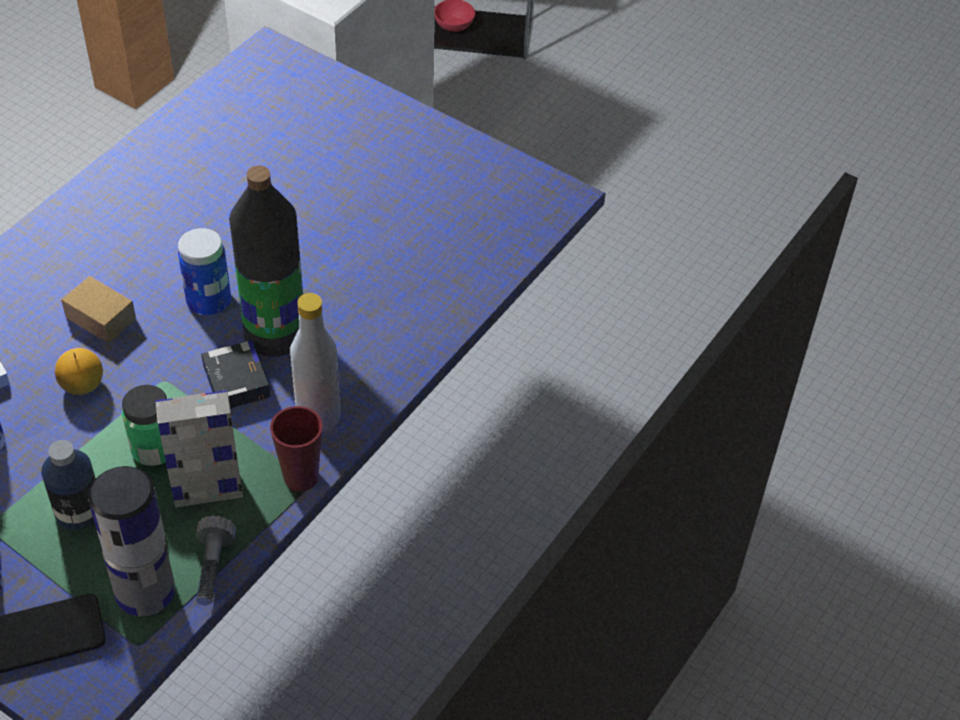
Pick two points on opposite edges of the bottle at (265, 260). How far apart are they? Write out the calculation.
True size ≈ 8.4 cm
Endpoints: (235, 264), (299, 257)
Size in pixels = √((299 − 235)² + (264 − 257)²) = 64 px
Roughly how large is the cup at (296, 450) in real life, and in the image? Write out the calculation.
True size ≈ 11.5 cm
Endpoints: (296, 406), (296, 490)
Size in pixels = 490 − 406 = 84 px
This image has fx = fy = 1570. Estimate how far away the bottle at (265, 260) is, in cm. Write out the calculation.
Depth = focal length × true size ÷ size in pixels = 1570 × 8.4 ÷ 64 = 206.1 cm
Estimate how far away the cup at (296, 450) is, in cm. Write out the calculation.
Depth = focal length × true size ÷ size in pixels = 1570 × 11.5 ÷ 84 = 214.9 cm
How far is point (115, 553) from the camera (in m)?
1.825
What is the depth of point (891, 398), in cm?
326.6
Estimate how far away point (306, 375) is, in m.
2.032
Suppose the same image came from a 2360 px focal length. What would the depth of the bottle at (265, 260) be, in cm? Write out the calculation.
Depth = focal length × true size ÷ size in pixels = 2360 × 8.4 ÷ 64 = 309.8 cm
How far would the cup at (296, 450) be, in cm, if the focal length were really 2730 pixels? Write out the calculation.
Depth = focal length × true size ÷ size in pixels = 2730 × 11.5 ÷ 84 = 373.8 cm
